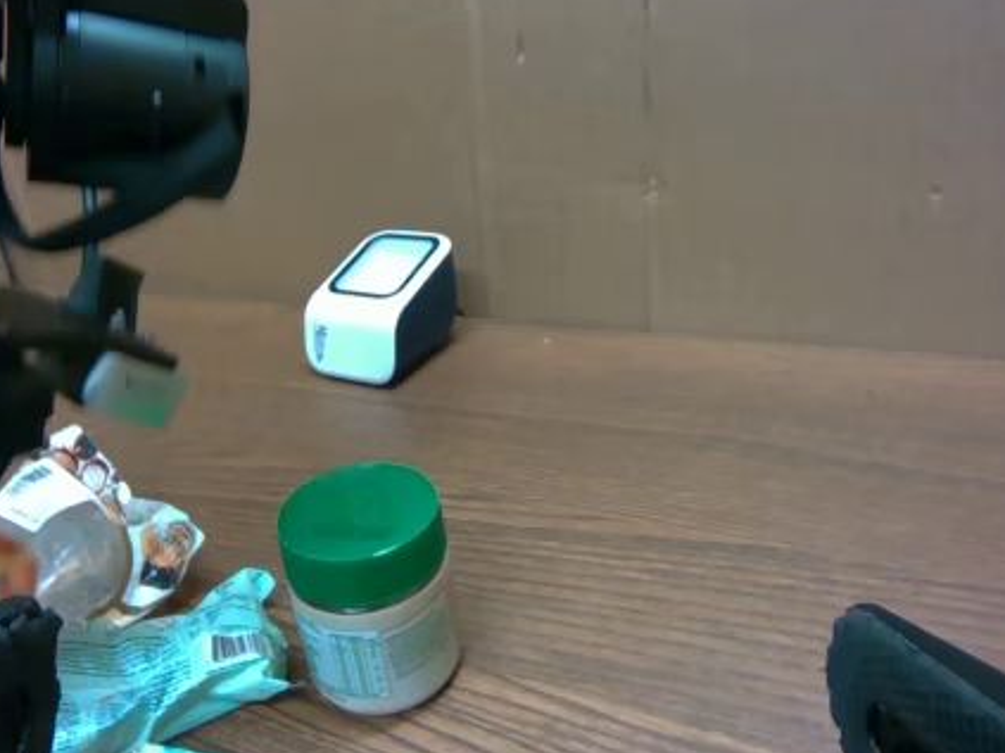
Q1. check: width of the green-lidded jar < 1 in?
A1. no

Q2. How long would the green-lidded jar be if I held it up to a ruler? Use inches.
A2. 4.0 in

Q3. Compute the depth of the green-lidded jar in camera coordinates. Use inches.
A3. 12.0 in

